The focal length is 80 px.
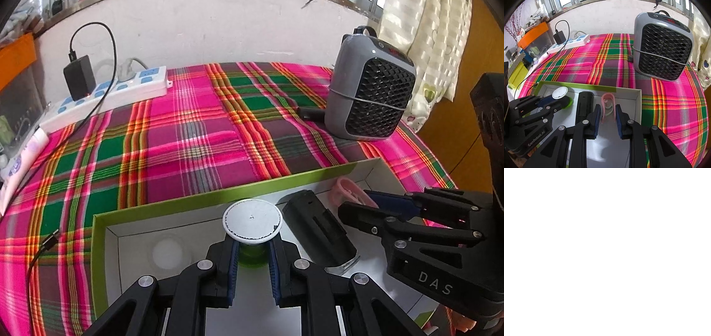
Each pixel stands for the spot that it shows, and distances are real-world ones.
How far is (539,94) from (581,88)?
14.1 centimetres

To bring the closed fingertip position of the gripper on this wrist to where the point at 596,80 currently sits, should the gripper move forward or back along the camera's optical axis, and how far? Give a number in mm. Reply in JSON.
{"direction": "forward", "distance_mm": 45}

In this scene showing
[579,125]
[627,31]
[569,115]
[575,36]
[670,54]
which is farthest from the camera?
[627,31]

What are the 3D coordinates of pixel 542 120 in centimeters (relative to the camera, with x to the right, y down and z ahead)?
(-8.1, 4.2, 6.8)

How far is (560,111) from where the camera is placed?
0.142 metres

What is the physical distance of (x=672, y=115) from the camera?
105 mm

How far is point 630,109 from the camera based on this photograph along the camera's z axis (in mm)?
127

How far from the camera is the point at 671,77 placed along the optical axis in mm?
121

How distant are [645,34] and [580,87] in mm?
137

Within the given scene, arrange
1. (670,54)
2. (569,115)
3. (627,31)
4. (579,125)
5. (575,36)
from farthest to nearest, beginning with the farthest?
(627,31)
(575,36)
(569,115)
(670,54)
(579,125)

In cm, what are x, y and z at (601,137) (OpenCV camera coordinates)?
(-0.9, 8.1, 10.9)

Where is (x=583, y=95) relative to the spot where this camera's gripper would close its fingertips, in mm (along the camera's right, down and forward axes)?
(-41, -21, 3)

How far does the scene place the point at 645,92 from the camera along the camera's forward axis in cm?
14.2

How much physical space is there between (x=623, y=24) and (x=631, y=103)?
399 mm

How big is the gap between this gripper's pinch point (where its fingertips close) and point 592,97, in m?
0.034

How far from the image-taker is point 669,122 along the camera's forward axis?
9.9 cm

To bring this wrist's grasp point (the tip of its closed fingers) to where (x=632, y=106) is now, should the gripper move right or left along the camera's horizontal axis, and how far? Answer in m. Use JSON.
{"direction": "right", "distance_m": 0.043}

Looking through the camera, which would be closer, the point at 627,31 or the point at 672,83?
the point at 672,83

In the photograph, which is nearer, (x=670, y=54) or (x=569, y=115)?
(x=670, y=54)

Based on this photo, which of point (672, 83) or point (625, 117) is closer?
point (625, 117)

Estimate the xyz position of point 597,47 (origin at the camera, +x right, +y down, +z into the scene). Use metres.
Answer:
(-0.035, -0.144, 0.262)

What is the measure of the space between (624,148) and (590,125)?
0.238ft

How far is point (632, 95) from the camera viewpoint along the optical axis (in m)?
0.123

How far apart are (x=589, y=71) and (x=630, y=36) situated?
0.826 ft

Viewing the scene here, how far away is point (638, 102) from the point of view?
4.10 inches

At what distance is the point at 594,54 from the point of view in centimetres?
23.7

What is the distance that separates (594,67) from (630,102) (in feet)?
0.409
